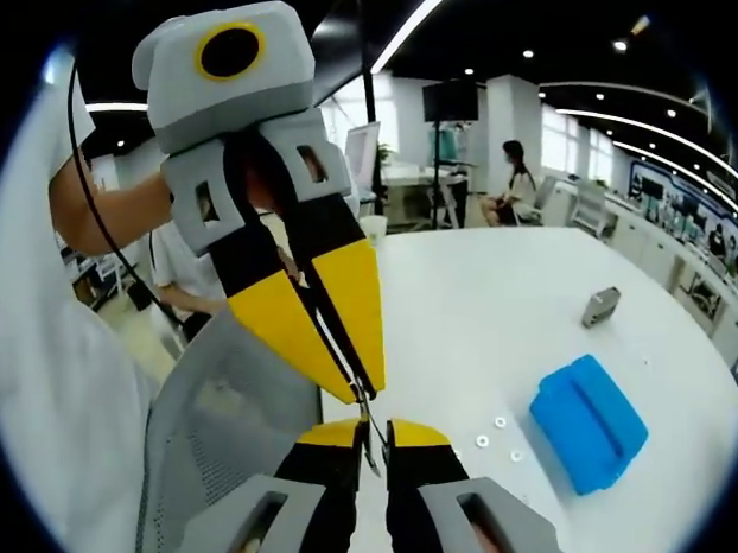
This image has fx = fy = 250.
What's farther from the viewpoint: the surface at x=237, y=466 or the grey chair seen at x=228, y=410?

the grey chair seen at x=228, y=410

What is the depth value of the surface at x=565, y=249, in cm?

65.6 cm

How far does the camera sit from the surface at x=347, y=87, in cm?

342.8 cm

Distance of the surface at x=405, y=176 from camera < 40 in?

no

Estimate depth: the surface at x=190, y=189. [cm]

7.5 cm

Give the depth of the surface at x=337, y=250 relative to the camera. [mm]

85 mm

